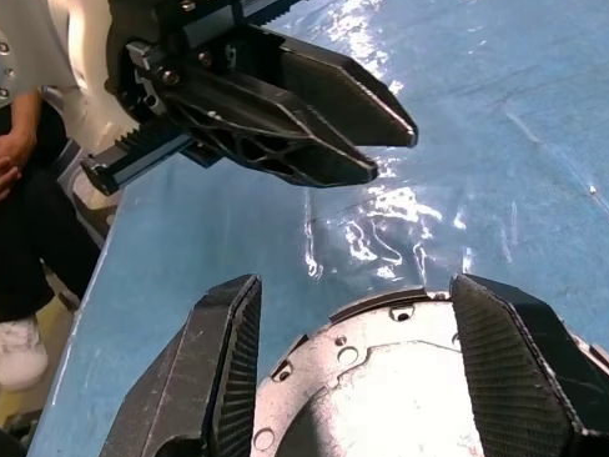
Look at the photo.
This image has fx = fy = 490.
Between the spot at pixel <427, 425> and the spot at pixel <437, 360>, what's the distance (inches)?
0.5 in
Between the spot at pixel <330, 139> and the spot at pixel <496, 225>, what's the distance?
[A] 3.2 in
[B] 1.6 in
[A] 3.2 in
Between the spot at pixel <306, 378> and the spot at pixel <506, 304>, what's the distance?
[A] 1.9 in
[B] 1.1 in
[A] 1.9 in
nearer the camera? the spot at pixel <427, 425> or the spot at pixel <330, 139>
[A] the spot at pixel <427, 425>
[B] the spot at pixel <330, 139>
[A] the spot at pixel <427, 425>
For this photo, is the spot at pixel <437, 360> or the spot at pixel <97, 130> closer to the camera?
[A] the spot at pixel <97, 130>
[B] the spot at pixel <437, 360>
[B] the spot at pixel <437, 360>
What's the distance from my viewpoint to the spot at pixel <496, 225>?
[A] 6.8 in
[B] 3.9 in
[A] 6.8 in
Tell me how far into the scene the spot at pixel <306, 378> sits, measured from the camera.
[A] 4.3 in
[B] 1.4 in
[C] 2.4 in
[A] 4.3 in
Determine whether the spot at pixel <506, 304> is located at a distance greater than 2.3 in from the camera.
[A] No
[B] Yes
[B] Yes
